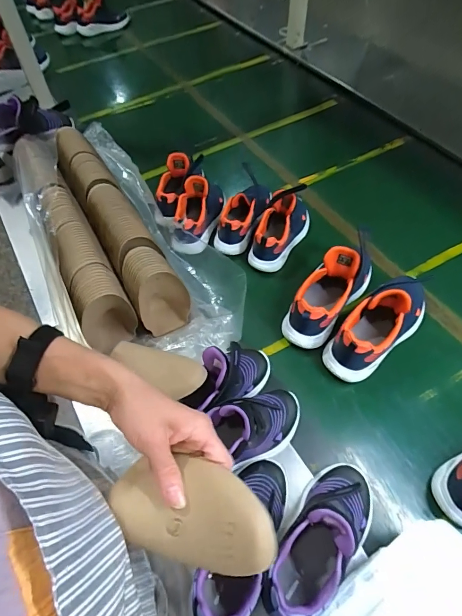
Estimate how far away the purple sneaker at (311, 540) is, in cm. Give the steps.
Edge pixels: (353, 465), (280, 615)
Actual size across the line of sight ≈ 19.6 cm
Size in the image = √((353 − 280)² + (615 − 465)²) = 167 px
Focal length ≈ 380 px
Distance = focal length × actual size ÷ size in the image = 380 × 19.6 ÷ 167 = 44.6 cm
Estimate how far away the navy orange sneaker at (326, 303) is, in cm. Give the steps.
Edge pixels: (363, 247), (289, 343)
Actual size across the line of sight ≈ 21.6 cm
Size in the image = √((363 − 289)² + (343 − 247)²) = 121 px
Distance = focal length × actual size ÷ size in the image = 380 × 21.6 ÷ 121 = 67.8 cm
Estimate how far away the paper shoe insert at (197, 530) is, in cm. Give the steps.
Edge pixels: (110, 490), (277, 546)
Actual size across the line of sight ≈ 14.9 cm
Size in the image = √((277 − 110)² + (546 − 490)²) = 176 px
Distance = focal length × actual size ÷ size in the image = 380 × 14.9 ÷ 176 = 32.2 cm
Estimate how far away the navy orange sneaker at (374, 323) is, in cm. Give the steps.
Edge pixels: (330, 372), (421, 284)
Actual size across the line of sight ≈ 21.2 cm
Size in the image = √((421 − 330)² + (372 − 284)²) = 127 px
Distance = focal length × actual size ÷ size in the image = 380 × 21.2 ÷ 127 = 63.4 cm
